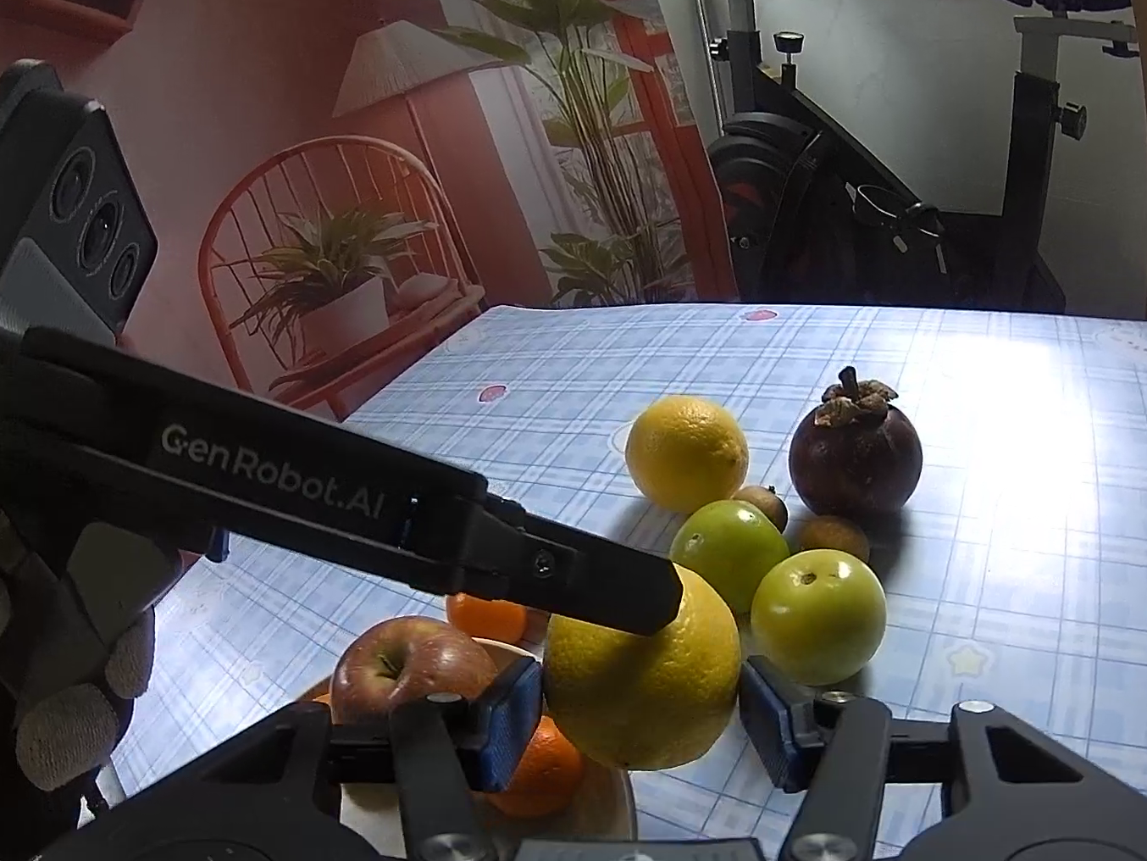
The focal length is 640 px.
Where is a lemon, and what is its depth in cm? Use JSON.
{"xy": [634, 701], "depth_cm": 12.9}
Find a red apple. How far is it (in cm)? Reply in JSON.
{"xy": [403, 658], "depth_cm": 20.7}
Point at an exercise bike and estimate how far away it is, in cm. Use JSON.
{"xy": [822, 223], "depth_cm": 104.6}
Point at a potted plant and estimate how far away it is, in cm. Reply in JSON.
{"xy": [324, 299], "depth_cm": 82.8}
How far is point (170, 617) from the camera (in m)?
0.402
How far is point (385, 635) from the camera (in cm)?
21.4
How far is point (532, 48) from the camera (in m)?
0.810
